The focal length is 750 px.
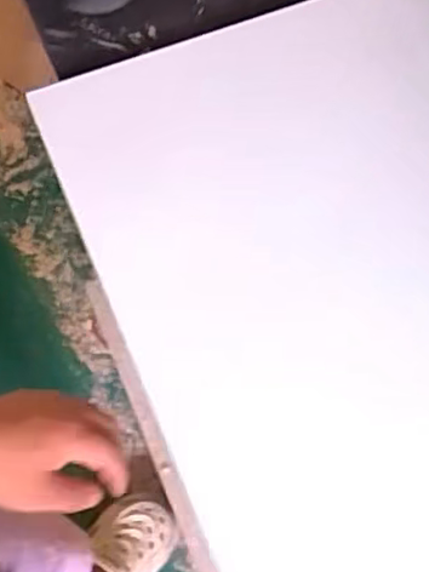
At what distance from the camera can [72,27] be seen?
0.70m

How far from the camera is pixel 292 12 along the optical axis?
698 millimetres

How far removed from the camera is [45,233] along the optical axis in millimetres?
1516

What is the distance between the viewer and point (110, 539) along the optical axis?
1239 mm

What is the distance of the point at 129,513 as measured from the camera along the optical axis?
1.27 meters

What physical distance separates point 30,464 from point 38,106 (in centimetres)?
30.8

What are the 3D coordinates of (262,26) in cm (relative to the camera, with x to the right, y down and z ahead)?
(4.5, -24.5, 69.1)

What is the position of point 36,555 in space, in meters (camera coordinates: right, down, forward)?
(-0.166, 0.248, 0.716)

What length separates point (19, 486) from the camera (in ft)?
1.70

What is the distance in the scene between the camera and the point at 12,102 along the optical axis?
5.404 ft

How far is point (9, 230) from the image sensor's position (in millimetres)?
1504

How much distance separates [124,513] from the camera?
1.26 m

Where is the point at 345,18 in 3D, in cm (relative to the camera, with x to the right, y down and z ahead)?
(12.5, -25.4, 70.4)
